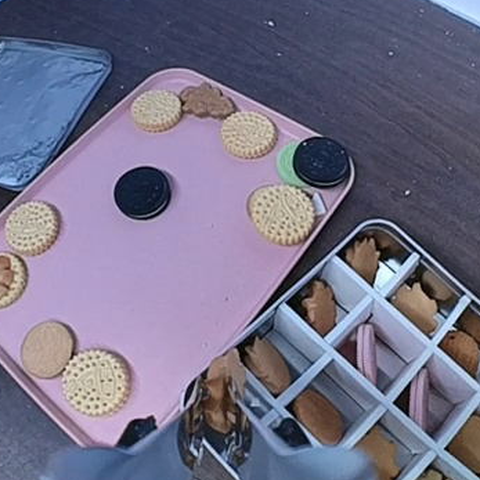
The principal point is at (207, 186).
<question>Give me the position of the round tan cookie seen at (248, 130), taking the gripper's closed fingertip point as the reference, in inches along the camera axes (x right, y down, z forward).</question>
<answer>[1.3, -4.0, 12.2]</answer>
